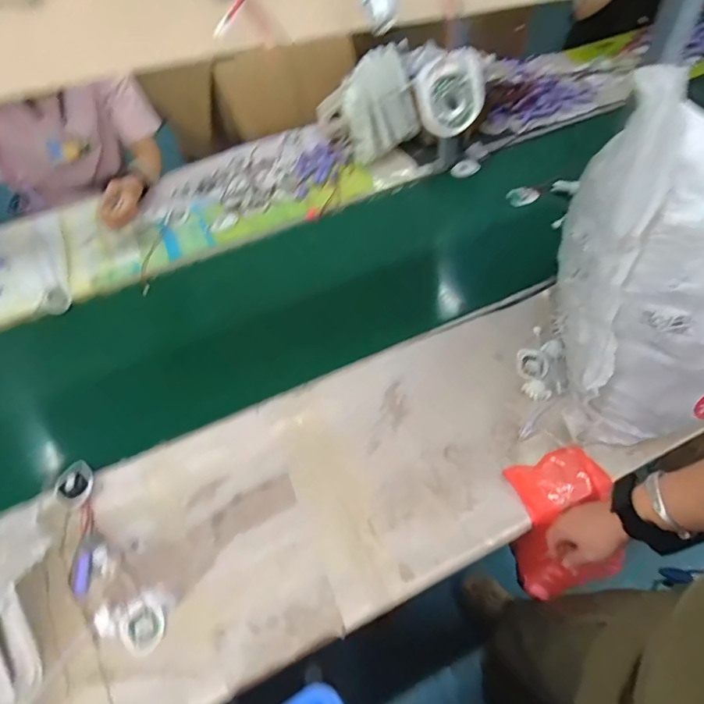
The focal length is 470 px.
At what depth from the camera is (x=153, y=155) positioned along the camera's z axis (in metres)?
1.137

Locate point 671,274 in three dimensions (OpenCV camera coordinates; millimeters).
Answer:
(344, -84, 510)

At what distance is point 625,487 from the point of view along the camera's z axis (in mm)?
477

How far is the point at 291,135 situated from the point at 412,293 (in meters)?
0.517

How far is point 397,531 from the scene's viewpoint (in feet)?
2.080

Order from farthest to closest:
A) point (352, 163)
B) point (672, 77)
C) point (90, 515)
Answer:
point (352, 163)
point (90, 515)
point (672, 77)

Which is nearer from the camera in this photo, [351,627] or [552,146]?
[351,627]

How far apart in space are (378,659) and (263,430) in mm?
792

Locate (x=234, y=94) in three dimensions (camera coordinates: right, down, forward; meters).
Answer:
(-0.305, -0.669, 1.228)

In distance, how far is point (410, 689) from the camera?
44.49 inches

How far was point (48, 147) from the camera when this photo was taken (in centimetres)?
111.7

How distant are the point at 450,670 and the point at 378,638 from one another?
0.624ft

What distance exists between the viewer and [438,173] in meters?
1.130

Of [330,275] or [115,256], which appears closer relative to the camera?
[115,256]

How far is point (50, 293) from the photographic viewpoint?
92.8cm

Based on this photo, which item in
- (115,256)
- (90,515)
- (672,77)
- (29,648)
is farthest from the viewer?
(115,256)

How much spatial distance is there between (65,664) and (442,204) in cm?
107.6

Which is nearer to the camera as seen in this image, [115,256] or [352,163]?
[115,256]

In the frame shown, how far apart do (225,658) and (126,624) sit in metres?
0.131

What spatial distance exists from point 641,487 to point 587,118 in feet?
3.768

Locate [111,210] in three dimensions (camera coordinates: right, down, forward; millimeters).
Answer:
(-484, -285, 951)

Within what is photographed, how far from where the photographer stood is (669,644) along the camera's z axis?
251 mm

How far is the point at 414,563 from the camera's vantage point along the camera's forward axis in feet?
1.984
